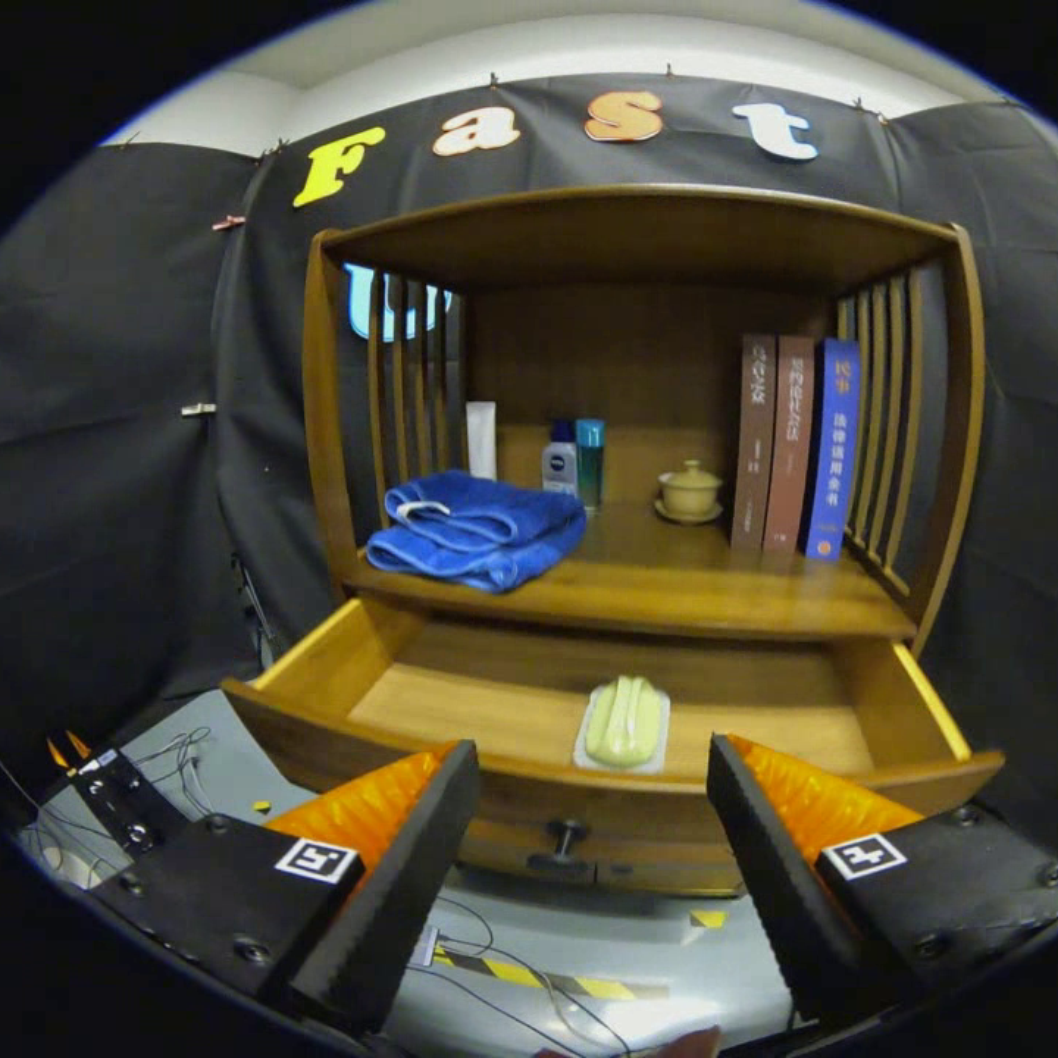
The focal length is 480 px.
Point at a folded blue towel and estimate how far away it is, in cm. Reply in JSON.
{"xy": [476, 529], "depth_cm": 44.5}
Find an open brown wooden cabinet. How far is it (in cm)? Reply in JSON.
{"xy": [645, 237], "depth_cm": 36.7}
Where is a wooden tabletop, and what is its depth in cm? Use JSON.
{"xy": [673, 588], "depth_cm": 43.2}
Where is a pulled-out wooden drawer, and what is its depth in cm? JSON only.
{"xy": [526, 704], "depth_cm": 42.9}
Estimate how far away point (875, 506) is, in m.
0.477
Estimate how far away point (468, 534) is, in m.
0.446
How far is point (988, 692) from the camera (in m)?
0.683
